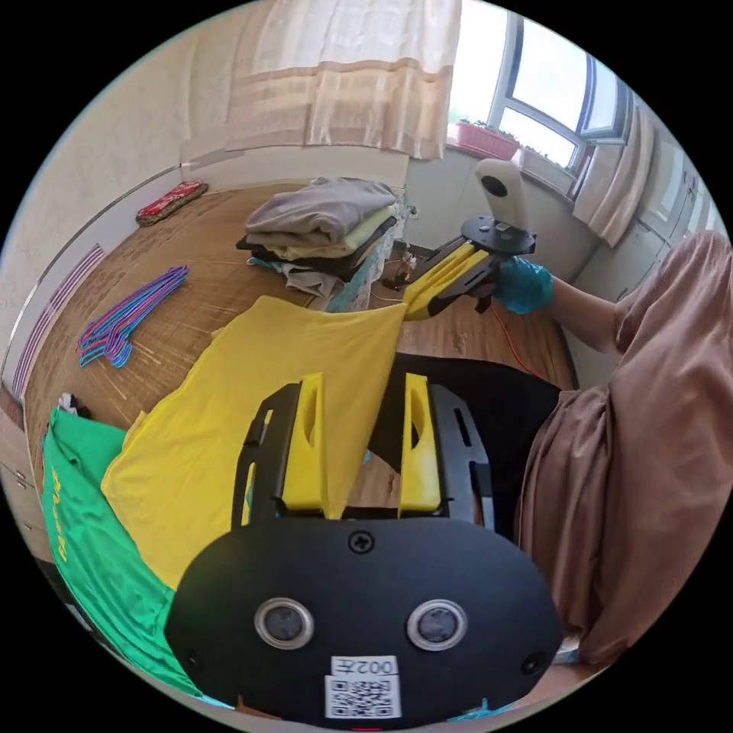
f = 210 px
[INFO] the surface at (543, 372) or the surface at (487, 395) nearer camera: the surface at (487, 395)
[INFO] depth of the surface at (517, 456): 21.6 centimeters
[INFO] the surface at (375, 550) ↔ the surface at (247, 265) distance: 66.0 centimeters
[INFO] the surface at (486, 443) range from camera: 23.1 centimeters
